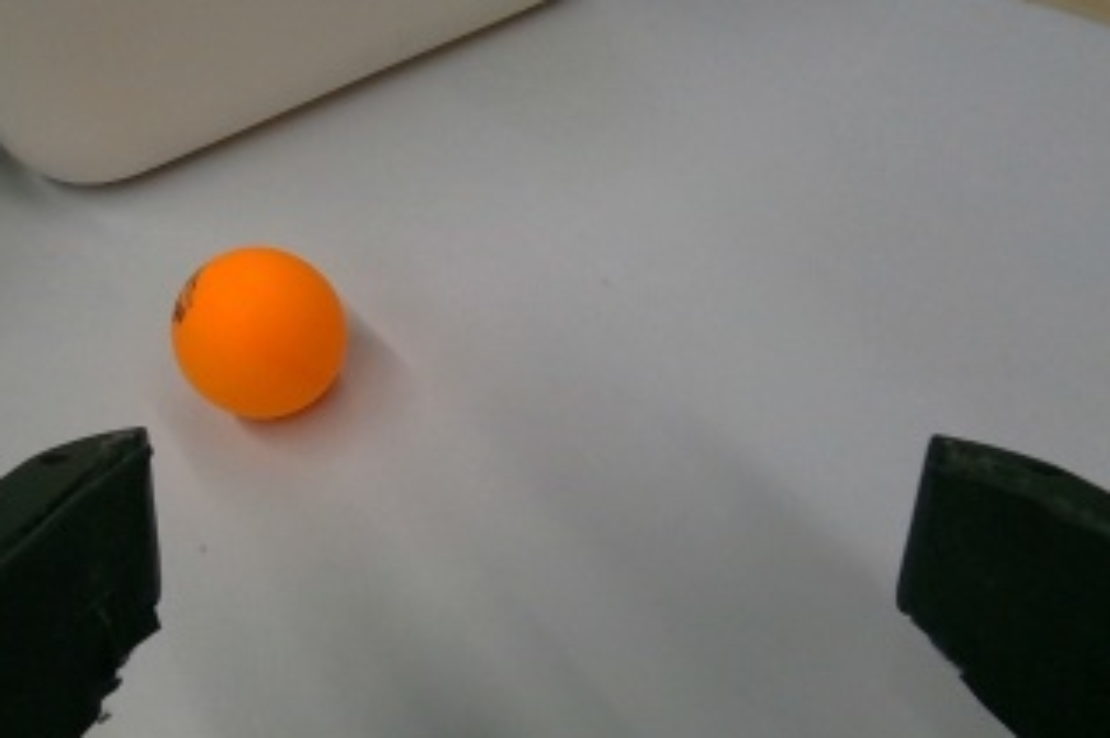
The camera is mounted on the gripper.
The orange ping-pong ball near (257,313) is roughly 0.04 m across.
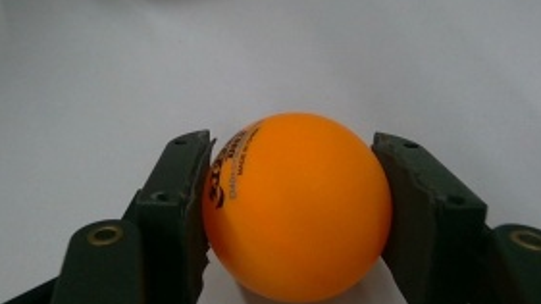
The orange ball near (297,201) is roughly 0.03 m across.
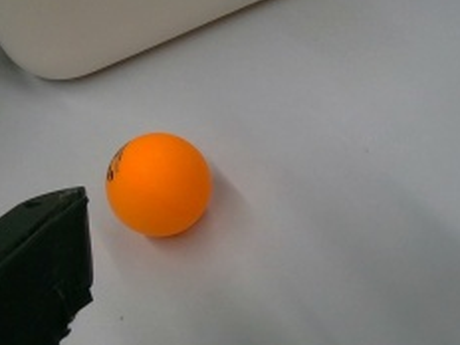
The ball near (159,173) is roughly 0.04 m across.
